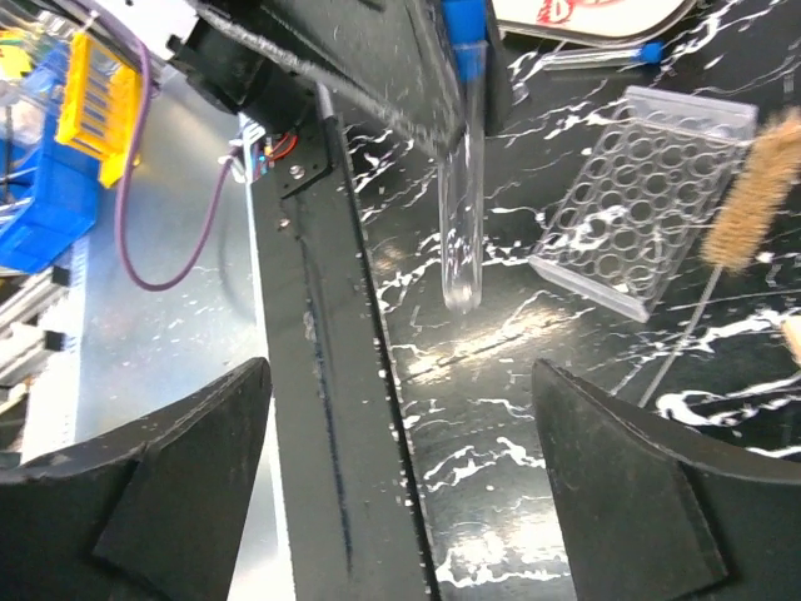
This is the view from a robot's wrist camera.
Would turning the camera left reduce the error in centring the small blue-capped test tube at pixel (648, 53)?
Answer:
no
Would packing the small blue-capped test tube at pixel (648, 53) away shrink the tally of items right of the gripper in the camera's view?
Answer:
yes
